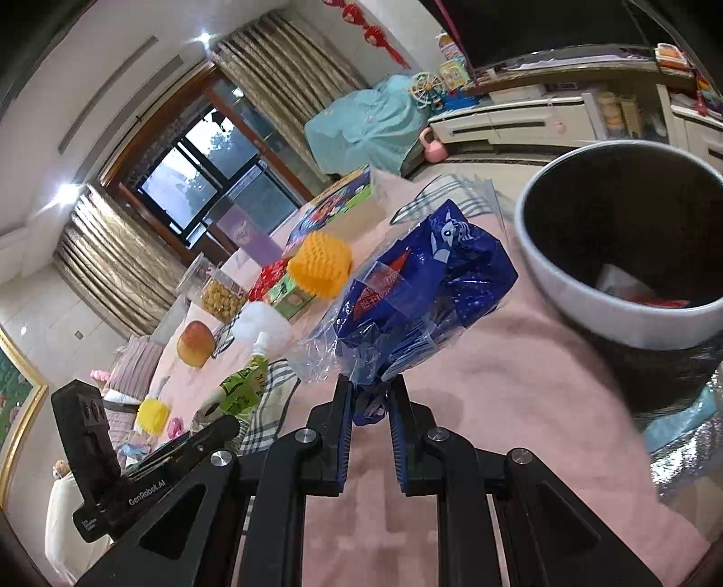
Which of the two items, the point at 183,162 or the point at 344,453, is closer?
the point at 344,453

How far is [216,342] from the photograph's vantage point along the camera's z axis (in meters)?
0.529

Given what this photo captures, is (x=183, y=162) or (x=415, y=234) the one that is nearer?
(x=415, y=234)

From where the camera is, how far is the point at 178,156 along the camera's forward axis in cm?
279.2

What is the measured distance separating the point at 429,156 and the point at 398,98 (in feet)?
1.599

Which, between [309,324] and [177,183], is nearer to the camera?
[309,324]

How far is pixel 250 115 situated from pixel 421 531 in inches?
120.45

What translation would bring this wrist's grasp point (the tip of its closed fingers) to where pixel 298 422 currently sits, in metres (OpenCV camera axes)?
(-0.060, 0.060, 0.092)

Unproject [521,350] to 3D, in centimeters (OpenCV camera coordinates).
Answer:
(8.9, 2.3, 14.2)

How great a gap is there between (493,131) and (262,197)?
10.929 ft

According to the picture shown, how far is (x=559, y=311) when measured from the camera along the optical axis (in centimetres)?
13.7

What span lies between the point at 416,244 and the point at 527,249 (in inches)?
3.81

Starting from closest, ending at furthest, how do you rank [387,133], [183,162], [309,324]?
[309,324], [387,133], [183,162]

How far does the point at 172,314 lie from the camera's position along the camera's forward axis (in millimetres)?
2125

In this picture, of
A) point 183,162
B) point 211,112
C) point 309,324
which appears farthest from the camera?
point 183,162

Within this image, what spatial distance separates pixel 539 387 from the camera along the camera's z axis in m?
0.122

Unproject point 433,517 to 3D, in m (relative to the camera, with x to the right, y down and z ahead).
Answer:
(0.034, 0.108, 0.112)

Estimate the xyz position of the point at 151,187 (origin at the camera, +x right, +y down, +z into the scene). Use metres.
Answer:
(-3.030, -1.724, 2.737)

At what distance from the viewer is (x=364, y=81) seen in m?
2.073

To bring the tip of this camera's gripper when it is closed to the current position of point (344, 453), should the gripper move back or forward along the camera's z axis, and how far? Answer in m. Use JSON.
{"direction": "back", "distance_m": 0.057}

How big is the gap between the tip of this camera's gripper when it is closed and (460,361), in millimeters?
69

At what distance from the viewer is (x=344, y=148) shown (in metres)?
1.840

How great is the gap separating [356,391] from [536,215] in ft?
0.617

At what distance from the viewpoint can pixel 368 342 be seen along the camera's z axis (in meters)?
0.099

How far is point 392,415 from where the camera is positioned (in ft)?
0.297

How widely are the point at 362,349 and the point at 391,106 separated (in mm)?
2019

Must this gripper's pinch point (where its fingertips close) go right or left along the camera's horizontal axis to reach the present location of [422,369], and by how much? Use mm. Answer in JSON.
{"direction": "right", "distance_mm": 36}
